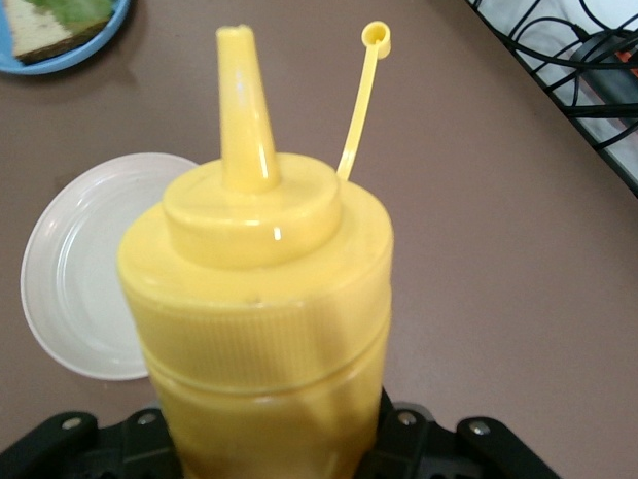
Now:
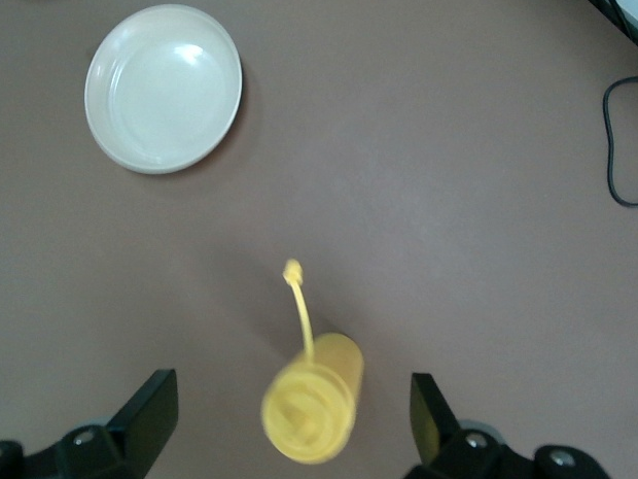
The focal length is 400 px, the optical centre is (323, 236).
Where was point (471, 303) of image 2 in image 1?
out of view
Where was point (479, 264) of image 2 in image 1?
out of view
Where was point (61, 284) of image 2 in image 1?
out of view
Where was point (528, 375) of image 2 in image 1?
out of view
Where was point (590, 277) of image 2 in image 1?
out of view
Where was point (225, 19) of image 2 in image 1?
hidden
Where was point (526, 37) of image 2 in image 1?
[620, 301]
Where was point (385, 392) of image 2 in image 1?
out of view
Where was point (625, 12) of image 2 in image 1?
out of view
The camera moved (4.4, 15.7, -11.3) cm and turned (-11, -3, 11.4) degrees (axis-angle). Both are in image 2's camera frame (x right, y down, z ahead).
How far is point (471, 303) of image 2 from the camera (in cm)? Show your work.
Match in image 1: out of view, so can't triangulate
Estimated depth ≈ 41.7 cm
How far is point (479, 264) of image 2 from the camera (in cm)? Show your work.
Match in image 1: out of view, so can't triangulate
Estimated depth ≈ 41.9 cm
